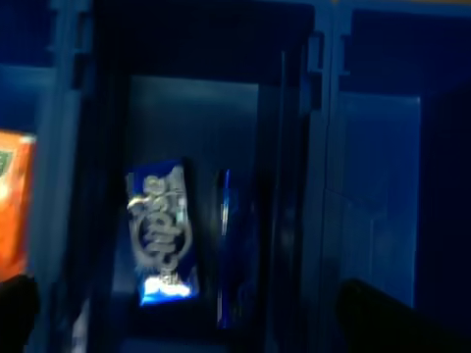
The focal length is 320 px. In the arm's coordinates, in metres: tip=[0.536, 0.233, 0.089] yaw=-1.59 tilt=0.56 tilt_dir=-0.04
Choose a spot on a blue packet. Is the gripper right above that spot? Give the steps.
Blue packet: at (162, 239)
Going straight down, the gripper lands at: (189, 246)
Error right in the picture ≈ -0.015 m
Error up in the picture ≈ 0.003 m
Picture right, in the arm's axes = (cos(yaw), sin(yaw)) = (cos(-1.59), sin(-1.59)) = (-0.019, -1.000)
Picture up, in the arm's axes = (-sin(yaw), cos(yaw)) = (1.000, -0.019)
Move = error right · picture right + error up · picture up = -0.015 · (-0.019, -1.000) + 0.003 · (1.000, -0.019) = (0.003, 0.015) m
Target = tip + move = (0.536, 0.233) + (0.003, 0.015) = (0.539, 0.248) m
Length of the move = √(0.003² + 0.015²) = 0.015 m
Lined up (within 0.02 m)? 0.015 < 0.02, so yes
